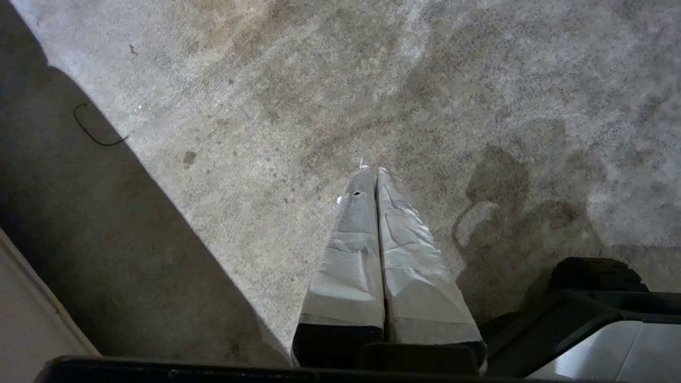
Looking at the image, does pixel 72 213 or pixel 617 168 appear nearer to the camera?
pixel 617 168

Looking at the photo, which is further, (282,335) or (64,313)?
(282,335)

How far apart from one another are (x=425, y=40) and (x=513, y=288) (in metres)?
0.417

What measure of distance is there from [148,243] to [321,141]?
335 millimetres

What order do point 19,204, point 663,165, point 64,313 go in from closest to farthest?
point 64,313 < point 663,165 < point 19,204

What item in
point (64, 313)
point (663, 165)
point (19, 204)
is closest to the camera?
point (64, 313)

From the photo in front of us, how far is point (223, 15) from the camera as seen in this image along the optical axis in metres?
0.540

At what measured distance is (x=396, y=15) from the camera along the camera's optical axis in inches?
20.78

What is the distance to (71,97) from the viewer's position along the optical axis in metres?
0.560

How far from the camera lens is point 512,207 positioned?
1.782ft

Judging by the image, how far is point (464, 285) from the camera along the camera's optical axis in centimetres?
55.8

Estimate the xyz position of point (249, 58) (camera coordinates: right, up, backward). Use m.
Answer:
(-0.141, 0.222, -0.542)

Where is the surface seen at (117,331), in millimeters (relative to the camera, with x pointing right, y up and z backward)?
(-378, -228, -586)

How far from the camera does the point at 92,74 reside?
1.824 ft

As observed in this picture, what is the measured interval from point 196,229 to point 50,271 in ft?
0.871

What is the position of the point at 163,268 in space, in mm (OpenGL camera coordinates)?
(-293, -117, -574)

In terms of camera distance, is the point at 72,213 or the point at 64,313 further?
the point at 72,213

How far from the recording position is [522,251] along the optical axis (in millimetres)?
548

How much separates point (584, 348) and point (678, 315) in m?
0.105

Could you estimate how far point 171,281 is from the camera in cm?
57.5

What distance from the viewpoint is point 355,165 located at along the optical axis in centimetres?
54.8

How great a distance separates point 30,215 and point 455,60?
74.1cm

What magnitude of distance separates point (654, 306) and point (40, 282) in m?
0.700
